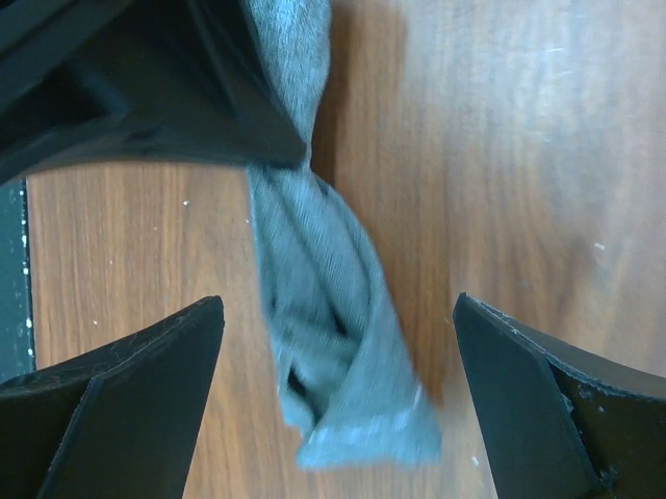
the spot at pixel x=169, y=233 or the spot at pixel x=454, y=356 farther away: The spot at pixel x=169, y=233.
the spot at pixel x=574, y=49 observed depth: 7 inches.
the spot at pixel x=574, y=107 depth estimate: 7 inches.
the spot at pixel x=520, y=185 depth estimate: 7 inches.
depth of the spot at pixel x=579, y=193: 7 inches.
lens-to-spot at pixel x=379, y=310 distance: 7 inches.
